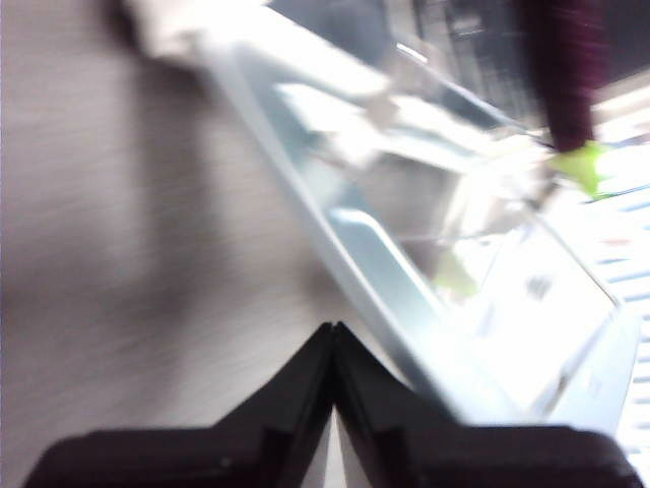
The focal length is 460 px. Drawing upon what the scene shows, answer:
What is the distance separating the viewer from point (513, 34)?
9.69 inches

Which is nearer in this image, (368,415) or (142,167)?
(368,415)

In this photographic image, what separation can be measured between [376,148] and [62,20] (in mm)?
141

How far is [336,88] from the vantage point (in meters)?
0.213

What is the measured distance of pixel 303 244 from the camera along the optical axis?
9.48 inches

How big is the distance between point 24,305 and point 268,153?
89mm

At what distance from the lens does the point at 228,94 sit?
0.166 metres

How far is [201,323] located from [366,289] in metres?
0.078

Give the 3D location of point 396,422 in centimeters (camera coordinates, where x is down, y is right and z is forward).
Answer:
(3.1, 1.1, 8.0)

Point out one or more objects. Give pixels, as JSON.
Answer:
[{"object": "door", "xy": [407, 254]}, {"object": "dark purple eggplant", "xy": [565, 81]}]

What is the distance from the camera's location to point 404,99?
0.839ft

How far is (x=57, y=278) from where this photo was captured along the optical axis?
0.464 feet

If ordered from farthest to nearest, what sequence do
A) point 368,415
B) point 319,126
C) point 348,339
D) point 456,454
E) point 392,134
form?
point 392,134 > point 319,126 > point 348,339 > point 368,415 > point 456,454

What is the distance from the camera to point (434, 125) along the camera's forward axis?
0.910ft

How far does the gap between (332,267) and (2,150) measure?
0.343 ft

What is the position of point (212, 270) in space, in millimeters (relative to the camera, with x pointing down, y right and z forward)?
(11, -49, 189)

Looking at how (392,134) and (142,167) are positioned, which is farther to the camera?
(392,134)

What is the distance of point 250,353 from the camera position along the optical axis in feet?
0.637
